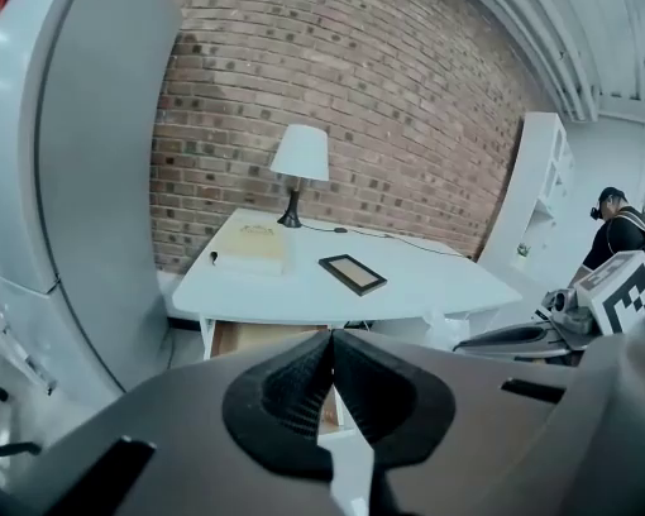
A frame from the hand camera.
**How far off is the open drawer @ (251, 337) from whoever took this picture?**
50.2 cm.

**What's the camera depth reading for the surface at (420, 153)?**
85.3 cm.

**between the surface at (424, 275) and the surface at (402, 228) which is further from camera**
The surface at (402, 228).

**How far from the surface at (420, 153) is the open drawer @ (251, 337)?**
110.9 cm.

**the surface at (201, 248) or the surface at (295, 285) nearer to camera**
The surface at (295, 285).

